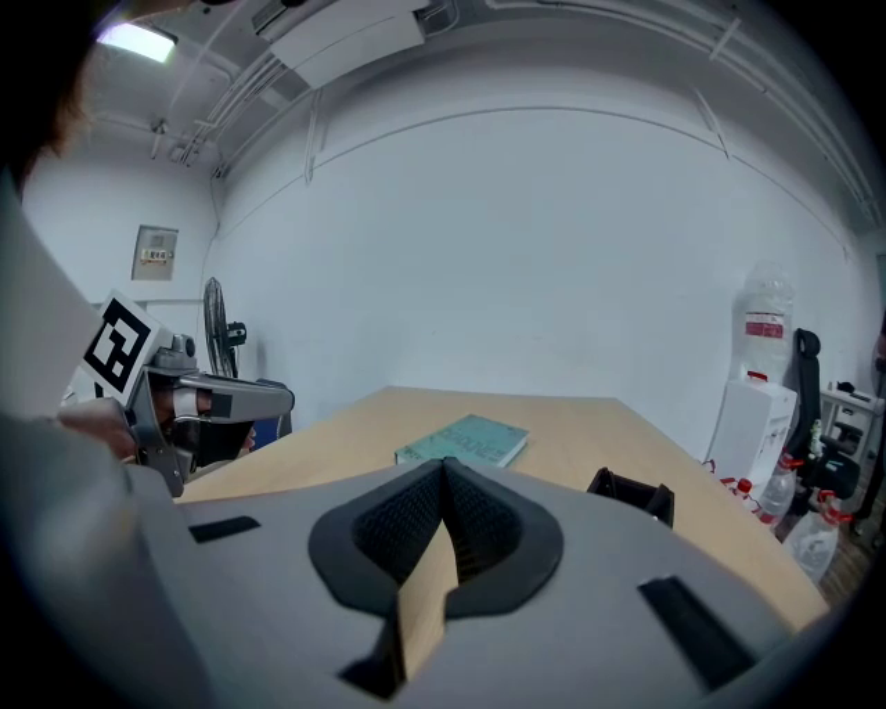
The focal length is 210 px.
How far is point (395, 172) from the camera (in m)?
0.83
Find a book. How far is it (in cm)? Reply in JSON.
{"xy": [465, 441], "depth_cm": 42.1}
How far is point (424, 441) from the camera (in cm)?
42.2
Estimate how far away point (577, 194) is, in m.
0.63
